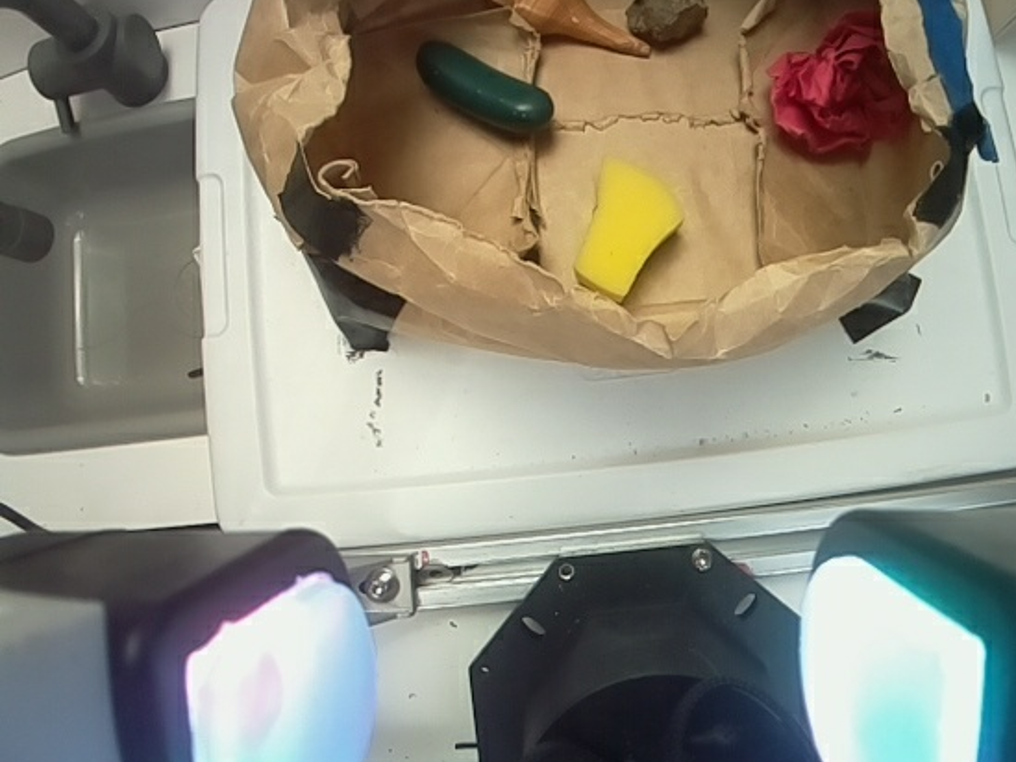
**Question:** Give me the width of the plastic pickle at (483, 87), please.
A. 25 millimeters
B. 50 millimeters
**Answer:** A

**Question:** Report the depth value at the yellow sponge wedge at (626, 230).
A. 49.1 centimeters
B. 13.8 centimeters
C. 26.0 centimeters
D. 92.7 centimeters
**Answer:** C

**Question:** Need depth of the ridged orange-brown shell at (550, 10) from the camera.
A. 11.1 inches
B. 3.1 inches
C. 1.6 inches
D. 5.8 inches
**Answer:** A

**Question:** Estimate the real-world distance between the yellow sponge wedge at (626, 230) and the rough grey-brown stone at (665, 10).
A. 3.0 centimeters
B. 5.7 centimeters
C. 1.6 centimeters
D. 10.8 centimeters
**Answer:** D

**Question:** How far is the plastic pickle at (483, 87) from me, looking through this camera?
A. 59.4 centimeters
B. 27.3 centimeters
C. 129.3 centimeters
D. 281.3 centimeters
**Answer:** B

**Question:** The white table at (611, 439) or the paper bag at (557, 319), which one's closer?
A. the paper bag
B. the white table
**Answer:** A

